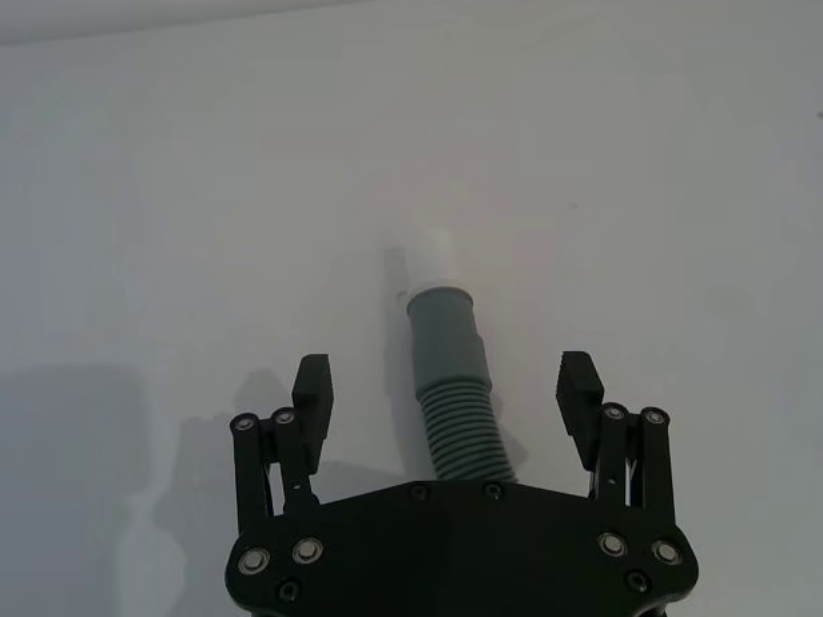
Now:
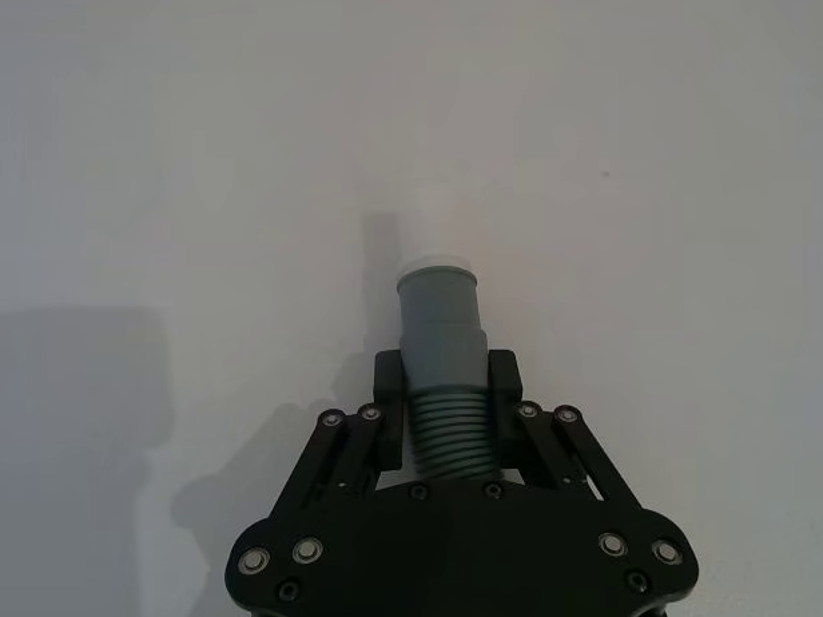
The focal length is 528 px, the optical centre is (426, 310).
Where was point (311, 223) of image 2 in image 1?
[325, 261]
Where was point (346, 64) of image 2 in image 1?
[350, 125]
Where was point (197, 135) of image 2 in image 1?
[224, 189]
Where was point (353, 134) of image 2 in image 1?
[357, 184]
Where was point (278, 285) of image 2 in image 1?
[298, 314]
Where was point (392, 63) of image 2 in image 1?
[388, 123]
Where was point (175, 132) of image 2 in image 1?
[205, 188]
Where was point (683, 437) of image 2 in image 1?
hidden
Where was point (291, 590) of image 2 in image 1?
on the gripper
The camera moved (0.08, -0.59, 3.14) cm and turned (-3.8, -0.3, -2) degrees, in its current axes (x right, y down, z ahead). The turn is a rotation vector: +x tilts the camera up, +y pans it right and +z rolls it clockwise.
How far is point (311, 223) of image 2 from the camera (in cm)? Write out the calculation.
In image 1: (325, 261)
Lens distortion: small
Corrected for the turn = (325, 261) rotated by (3.8, 0.3, 2) degrees = (329, 222)
Shift in x = 329 − 311 = 18 px
Pixels from centre = 329 − 426 = -97 px
Depth = (focal length × move right − pixels from centre × move ahead) ÷ shift = (528 × 0.08 − (-97) × 3.14) ÷ 18 = (42.24 − (-304.58)) ÷ 18 = 346.82 ÷ 18 = 19.3 cm
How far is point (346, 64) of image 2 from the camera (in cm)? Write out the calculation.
In image 1: (350, 125)
Lens distortion: small
Corrected for the turn = (350, 125) rotated by (3.8, 0.3, 2) degrees = (358, 82)
Shift in y = 82 − 64 = 18 px
Pixels from centre = 82 − 310 = -228 px
Depth = (focal length × move down − pixels from centre × move ahead) ÷ shift = (528 × (-0.59) − (-228) × 3.14) ÷ 18 = (-311.52 − (-715.92)) ÷ 18 = 404.4 ÷ 18 = 22.5 cm
